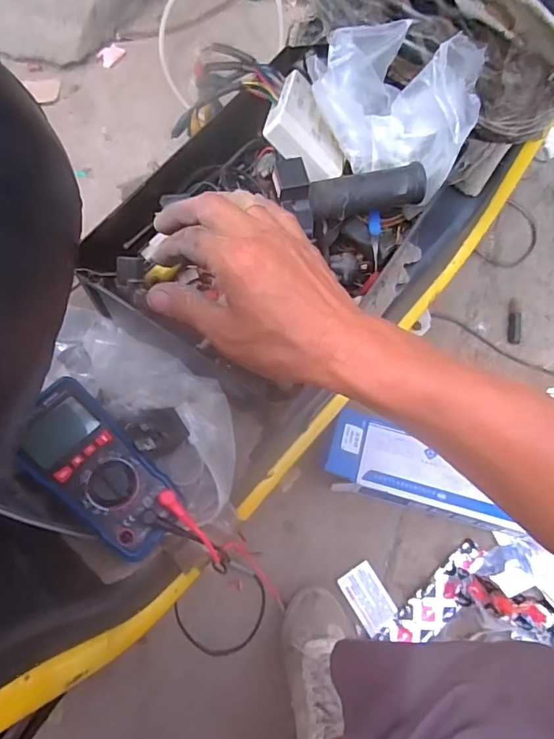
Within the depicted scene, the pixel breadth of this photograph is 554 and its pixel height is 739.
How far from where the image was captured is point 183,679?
0.667 m

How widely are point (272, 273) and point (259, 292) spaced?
1.4 centimetres

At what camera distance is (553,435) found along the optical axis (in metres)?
0.261

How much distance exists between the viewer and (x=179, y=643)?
0.672m

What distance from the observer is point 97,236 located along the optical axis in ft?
1.324

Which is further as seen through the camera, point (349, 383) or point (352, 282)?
point (352, 282)

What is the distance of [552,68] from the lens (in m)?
0.409

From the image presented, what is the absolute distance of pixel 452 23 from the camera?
431 mm

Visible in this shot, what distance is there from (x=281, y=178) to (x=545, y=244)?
72.2 cm

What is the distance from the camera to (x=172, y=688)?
66.3cm

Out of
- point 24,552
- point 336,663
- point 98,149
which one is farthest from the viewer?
point 98,149

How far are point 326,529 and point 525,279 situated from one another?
0.564 metres

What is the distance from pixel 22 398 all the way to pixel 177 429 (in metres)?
0.238

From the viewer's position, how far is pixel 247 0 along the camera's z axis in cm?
111.4

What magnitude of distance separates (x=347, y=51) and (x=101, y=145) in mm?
706

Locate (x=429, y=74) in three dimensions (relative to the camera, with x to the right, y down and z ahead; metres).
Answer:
(0.129, -0.250, 0.420)

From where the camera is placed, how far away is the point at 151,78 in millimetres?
1014

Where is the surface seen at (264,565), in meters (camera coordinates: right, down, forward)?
(-0.018, 0.285, 0.719)

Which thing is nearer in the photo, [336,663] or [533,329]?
[336,663]

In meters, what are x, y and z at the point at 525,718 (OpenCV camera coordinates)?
(0.141, 0.198, 0.280)

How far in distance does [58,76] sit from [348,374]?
3.501 ft

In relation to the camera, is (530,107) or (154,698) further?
(154,698)

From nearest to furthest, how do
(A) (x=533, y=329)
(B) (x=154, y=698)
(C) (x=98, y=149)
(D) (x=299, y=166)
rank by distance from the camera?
1. (D) (x=299, y=166)
2. (B) (x=154, y=698)
3. (A) (x=533, y=329)
4. (C) (x=98, y=149)
